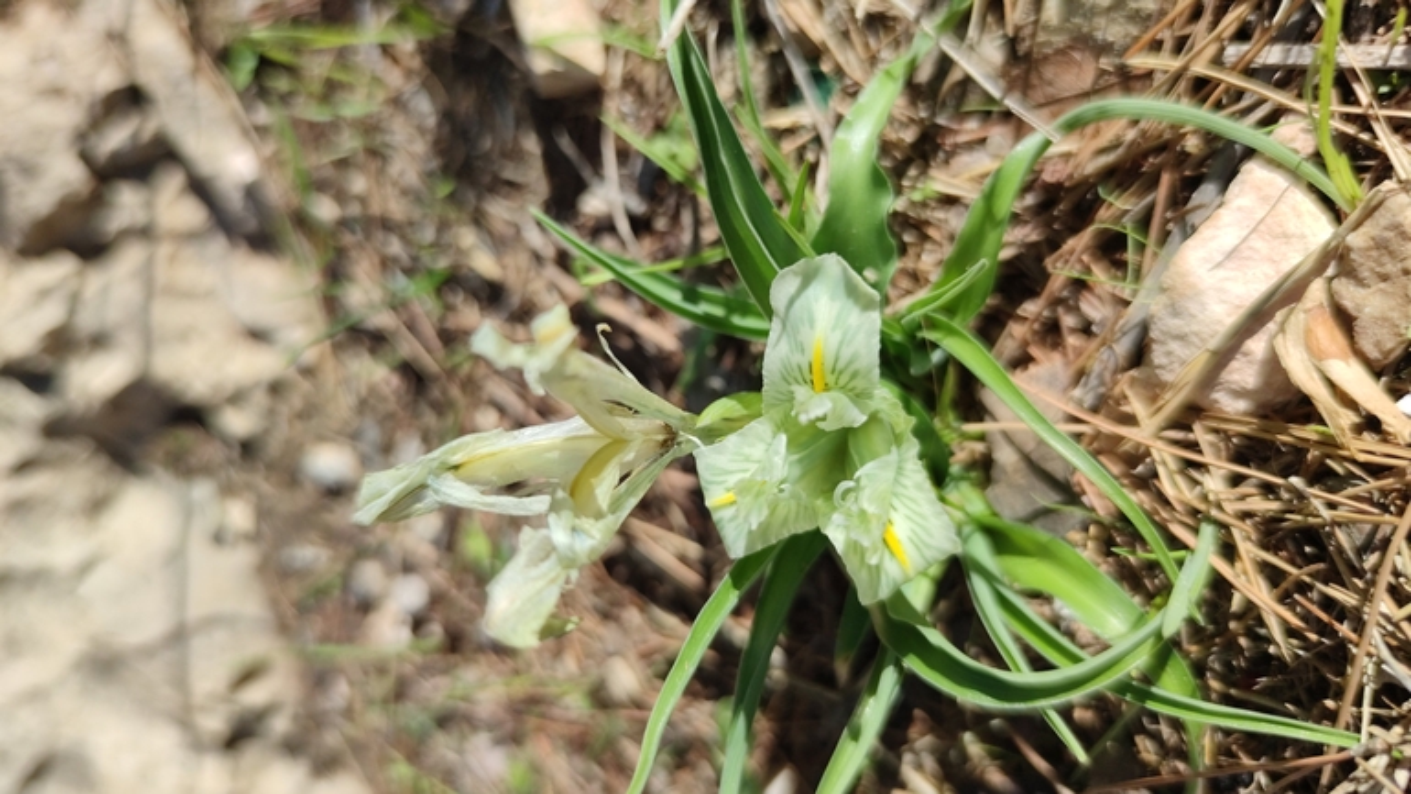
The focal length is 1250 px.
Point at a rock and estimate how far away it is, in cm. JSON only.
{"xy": [1234, 283], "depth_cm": 23.9}
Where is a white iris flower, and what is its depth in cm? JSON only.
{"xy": [827, 442], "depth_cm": 23.0}
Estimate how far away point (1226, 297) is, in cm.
23.9
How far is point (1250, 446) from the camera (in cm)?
24.6
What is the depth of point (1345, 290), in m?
0.228
